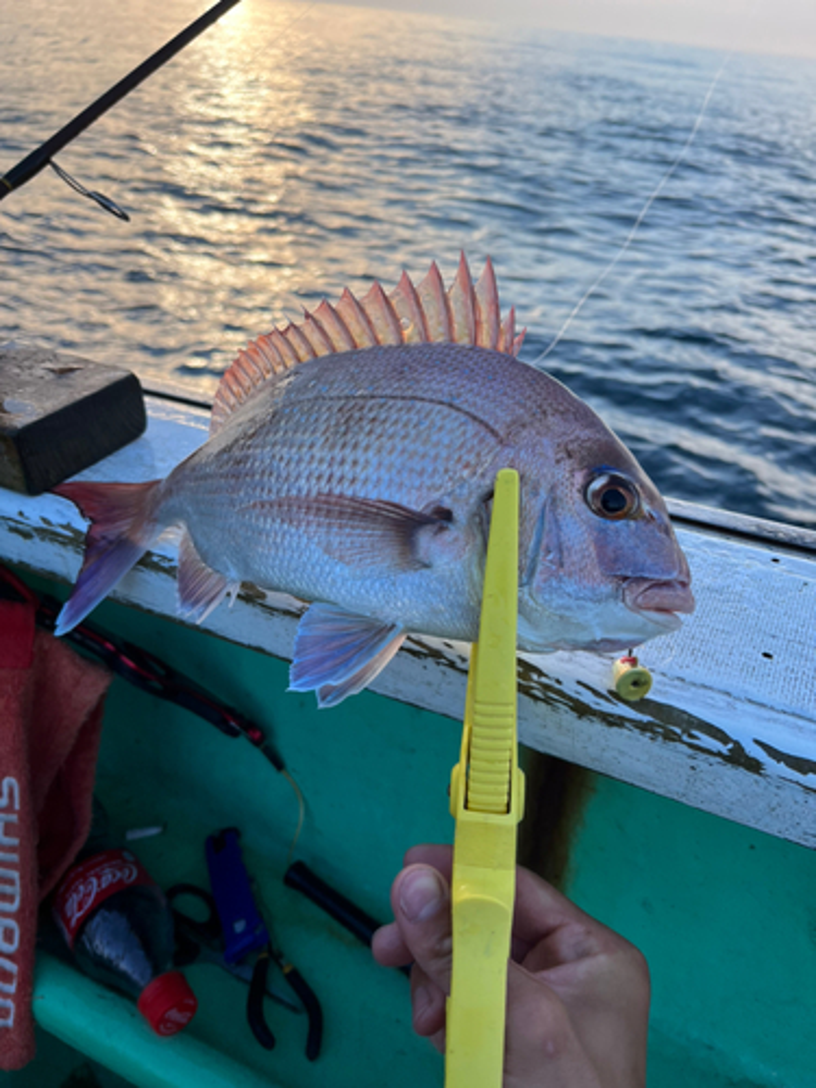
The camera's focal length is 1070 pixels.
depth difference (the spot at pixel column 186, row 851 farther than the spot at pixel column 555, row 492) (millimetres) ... 389
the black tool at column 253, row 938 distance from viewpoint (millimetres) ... 698
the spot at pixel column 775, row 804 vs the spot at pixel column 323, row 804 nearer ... spot at pixel column 775, row 804
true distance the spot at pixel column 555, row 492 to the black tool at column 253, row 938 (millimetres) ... 449
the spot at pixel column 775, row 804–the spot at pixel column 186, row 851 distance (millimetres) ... 460
